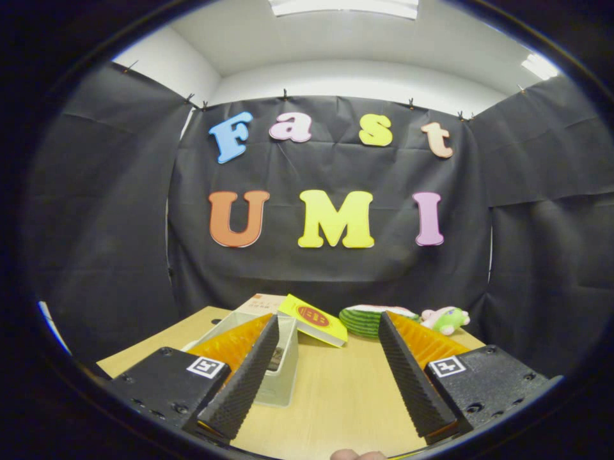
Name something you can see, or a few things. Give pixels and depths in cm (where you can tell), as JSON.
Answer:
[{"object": "yellow box", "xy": [314, 319], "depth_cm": 66.3}, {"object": "small plush toy", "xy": [446, 319], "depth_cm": 50.7}, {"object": "clear storage box", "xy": [282, 377]}, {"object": "striped green plush", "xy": [363, 321], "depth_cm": 62.3}]

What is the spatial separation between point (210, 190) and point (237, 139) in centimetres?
39.9

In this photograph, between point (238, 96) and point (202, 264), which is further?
point (238, 96)

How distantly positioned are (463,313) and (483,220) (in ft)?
2.15

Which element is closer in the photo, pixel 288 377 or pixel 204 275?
pixel 288 377

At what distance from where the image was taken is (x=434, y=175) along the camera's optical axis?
918 mm

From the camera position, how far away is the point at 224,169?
3.521ft

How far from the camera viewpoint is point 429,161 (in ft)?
3.06

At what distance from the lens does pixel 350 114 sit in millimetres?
1059

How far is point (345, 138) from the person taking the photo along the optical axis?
1.03 metres

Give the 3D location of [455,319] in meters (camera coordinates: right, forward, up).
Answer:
(0.485, 0.489, -0.349)

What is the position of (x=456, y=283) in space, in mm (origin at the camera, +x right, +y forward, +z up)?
(763, 817, -322)

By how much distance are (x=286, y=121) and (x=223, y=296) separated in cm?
120.6

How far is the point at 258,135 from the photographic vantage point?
109.4 centimetres

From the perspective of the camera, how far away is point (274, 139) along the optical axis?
108.1 centimetres

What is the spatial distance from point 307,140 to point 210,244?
837 millimetres

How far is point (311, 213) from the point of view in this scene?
38.85 inches
